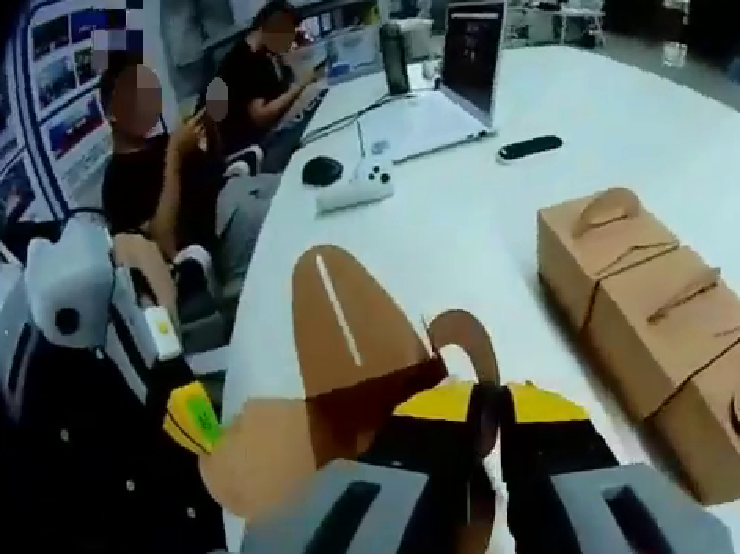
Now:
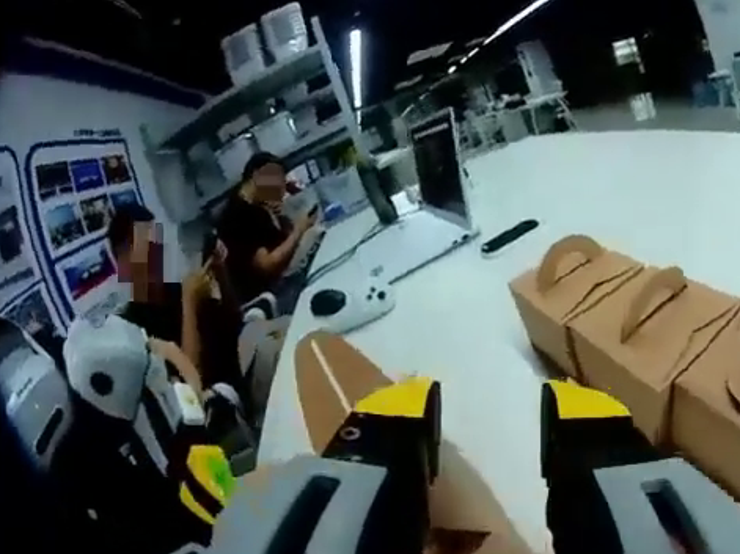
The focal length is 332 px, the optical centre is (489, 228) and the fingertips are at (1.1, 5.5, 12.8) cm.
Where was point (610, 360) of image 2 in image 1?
[634, 334]
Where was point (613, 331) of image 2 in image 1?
[644, 308]
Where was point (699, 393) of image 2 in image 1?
[708, 397]
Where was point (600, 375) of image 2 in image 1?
[612, 339]
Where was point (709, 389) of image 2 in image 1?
[716, 398]
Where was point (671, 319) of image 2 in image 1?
[696, 313]
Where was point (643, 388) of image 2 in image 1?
[657, 373]
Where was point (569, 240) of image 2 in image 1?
[616, 192]
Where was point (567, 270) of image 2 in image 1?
[604, 220]
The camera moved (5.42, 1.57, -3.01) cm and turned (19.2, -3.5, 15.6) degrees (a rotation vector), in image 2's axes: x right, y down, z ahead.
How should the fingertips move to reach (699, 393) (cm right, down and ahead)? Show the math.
In image 1: (708, 397)
Lens distortion: too large to triangulate
Depth by eye ~ 13.5 cm
Right of the camera ~ 11.2 cm
Down from the camera ~ 8.8 cm
From the fingertips = (right, down, depth) - fingertips = (11.2, 8.8, 13.5) - (1.1, 5.5, 12.8) = (10.1, 3.3, 0.7) cm
If I closed now, would that point be between the fingertips? no
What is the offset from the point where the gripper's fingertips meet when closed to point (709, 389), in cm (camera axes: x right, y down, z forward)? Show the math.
In image 1: (716, 398)
Lens distortion: too large to triangulate
Depth by eye ~ 13.3 cm
Right of the camera ~ 11.7 cm
Down from the camera ~ 8.7 cm
From the fingertips = (right, down, depth) - fingertips = (11.7, 8.7, 13.3) - (1.1, 5.5, 12.8) = (10.6, 3.2, 0.5) cm
If I closed now, would that point be between the fingertips? no
